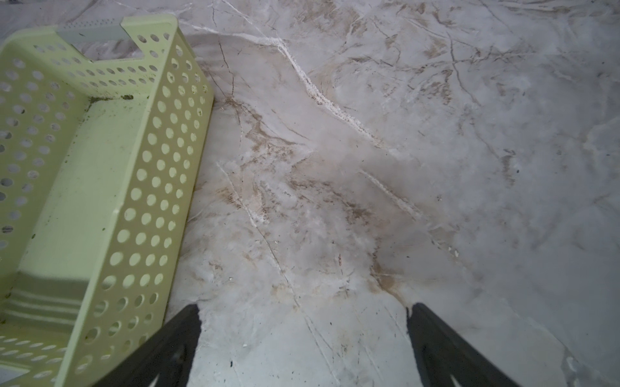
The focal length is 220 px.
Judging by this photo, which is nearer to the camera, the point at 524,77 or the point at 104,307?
the point at 104,307

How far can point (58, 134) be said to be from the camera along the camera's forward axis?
26.5cm

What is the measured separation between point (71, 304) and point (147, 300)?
0.112m

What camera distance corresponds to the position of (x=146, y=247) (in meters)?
0.175

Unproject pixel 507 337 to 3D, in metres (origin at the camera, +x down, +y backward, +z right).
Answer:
(0.102, -0.163, 0.152)

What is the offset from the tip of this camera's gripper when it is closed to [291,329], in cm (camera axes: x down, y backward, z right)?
(6.0, -9.1, -1.3)

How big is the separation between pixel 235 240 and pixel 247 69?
203 millimetres

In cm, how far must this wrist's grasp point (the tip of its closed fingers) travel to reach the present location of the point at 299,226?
11.8

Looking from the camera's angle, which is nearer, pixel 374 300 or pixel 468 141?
pixel 374 300

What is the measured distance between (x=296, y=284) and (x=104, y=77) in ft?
1.064

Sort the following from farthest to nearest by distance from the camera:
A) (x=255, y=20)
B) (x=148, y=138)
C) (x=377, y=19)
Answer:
1. (x=255, y=20)
2. (x=377, y=19)
3. (x=148, y=138)

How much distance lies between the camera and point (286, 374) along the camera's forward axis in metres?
0.177

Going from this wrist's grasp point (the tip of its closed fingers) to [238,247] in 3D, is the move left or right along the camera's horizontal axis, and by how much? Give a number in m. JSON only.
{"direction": "left", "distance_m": 0.067}

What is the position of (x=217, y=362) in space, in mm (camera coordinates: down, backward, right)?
(138, -187, -76)

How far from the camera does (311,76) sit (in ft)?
0.857

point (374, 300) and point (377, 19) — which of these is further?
point (377, 19)

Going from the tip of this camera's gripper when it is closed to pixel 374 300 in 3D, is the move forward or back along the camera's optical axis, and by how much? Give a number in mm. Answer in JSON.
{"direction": "forward", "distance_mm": 88}

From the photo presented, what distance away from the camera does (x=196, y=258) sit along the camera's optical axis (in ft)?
0.708

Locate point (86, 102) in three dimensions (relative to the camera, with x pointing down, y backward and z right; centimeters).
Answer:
(-11.2, -29.2, -29.6)

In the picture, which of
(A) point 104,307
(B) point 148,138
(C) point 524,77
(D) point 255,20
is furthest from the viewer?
(D) point 255,20

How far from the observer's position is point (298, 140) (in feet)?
0.784

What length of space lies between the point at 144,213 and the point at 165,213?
0.074 feet

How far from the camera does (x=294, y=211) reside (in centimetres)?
21.6

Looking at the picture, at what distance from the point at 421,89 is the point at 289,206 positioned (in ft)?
0.603

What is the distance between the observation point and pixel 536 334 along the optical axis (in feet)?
0.530

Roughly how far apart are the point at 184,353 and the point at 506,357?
0.713ft

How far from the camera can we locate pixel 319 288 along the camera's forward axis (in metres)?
0.192
